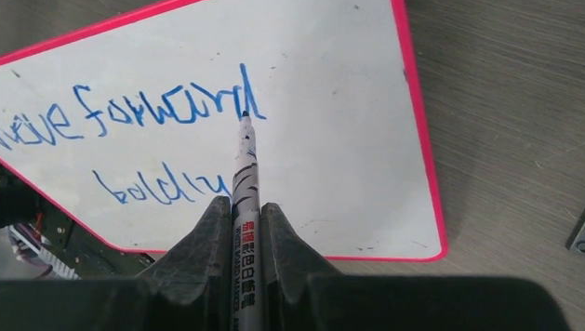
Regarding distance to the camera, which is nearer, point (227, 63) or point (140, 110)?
point (227, 63)

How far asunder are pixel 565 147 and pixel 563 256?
0.10m

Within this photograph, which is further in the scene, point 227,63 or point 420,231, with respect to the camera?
point 420,231

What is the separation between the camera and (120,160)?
352 mm

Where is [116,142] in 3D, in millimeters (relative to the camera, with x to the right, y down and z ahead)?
(-150, -19, 330)

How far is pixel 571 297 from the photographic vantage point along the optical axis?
37.1 centimetres

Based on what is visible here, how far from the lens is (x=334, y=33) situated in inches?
8.29

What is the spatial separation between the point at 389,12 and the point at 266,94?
9.0 centimetres

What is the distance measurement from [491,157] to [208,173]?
0.26m

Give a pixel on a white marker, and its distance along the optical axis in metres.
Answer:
(245, 181), 0.146 metres

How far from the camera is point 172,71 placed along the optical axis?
0.830 feet

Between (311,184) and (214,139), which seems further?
(311,184)

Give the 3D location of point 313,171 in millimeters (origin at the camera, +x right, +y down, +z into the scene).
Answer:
(15, 4, 308)

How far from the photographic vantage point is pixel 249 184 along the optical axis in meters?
0.14

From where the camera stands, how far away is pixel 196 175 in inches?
13.63

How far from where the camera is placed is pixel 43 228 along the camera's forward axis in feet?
2.03

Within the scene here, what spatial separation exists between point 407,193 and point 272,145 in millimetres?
107

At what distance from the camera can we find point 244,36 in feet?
0.73
